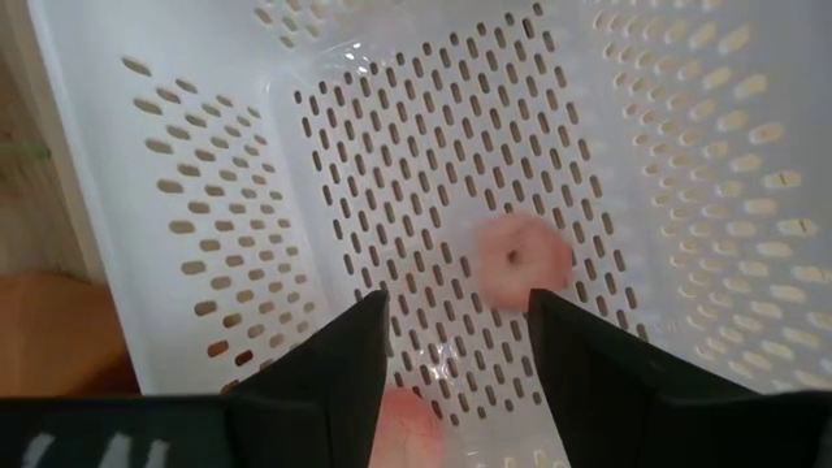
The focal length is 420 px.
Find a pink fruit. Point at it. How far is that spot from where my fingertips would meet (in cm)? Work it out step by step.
Where the fingertips would meet: pixel (465, 306), depth: about 10.9 cm
Pink fruit: pixel (524, 251), depth: about 15.8 cm
Forward = object depth - fingertip depth = 15.8 - 10.9 = 4.9 cm
Right of the fingertips: about 2.7 cm
Down from the fingertips: about -1.2 cm
Distance = sqrt(forward^2 + right^2 + down^2) = sqrt(4.9^2 + 2.7^2 + (-1.2)^2) = 5.7 cm
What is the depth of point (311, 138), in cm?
16.9
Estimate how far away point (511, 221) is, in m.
0.16
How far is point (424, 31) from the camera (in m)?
0.16
